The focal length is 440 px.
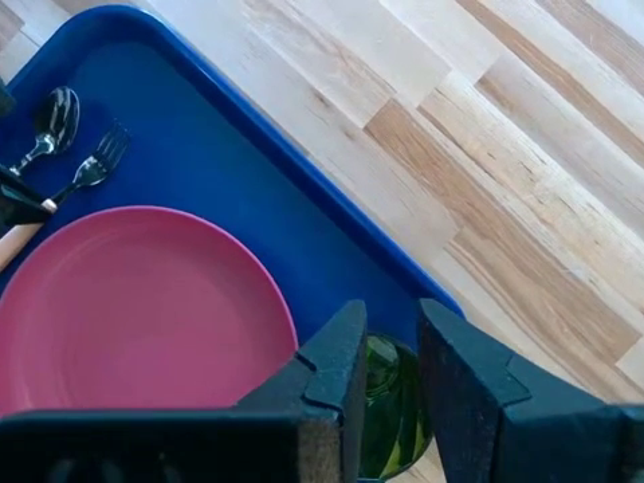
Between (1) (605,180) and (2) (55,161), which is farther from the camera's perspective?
(2) (55,161)

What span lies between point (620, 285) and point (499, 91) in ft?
0.623

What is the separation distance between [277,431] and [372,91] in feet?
1.204

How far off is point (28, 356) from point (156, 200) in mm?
166

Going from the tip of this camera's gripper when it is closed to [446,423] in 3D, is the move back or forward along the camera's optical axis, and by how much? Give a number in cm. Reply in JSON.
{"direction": "back", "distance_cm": 2.7}

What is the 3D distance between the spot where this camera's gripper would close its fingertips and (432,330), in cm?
2.1

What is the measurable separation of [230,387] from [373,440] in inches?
4.99

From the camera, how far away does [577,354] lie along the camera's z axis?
34.5 cm

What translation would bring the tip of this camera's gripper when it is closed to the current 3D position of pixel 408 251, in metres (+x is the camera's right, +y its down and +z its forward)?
(0.055, -0.010, 0.256)

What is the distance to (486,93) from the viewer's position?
1.171ft

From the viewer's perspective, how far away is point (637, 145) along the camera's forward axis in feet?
1.116

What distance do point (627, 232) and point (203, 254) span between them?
0.353 metres

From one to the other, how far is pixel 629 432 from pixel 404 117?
35.5 cm

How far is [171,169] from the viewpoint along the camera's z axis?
0.389 metres

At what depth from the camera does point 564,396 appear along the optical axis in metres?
0.059

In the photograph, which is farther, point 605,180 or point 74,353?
point 74,353

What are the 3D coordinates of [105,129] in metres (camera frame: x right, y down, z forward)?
(-0.190, -0.099, 0.396)

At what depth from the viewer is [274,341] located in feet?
1.152

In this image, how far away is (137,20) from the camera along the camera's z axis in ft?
1.236

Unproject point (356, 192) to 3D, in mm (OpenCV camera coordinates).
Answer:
(30, -42, 370)

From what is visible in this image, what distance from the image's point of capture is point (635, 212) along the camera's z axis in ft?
1.115

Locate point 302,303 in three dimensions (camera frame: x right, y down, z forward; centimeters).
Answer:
(-1.6, 5.3, 37.3)

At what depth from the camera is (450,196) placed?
360 mm

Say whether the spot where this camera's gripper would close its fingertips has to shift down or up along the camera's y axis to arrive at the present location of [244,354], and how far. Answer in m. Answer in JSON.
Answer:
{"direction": "down", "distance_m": 0.076}

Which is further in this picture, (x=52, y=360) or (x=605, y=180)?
(x=52, y=360)
